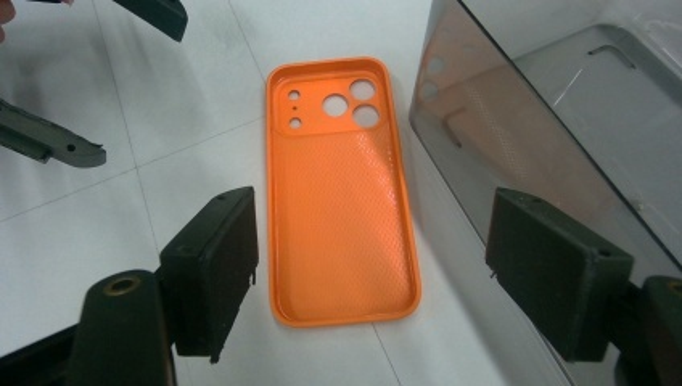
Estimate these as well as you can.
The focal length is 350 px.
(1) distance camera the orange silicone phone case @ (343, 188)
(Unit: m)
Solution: 0.199m.
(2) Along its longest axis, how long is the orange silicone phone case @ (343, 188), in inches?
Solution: 6.1in.
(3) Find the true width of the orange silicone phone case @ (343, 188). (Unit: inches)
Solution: 3.0in.
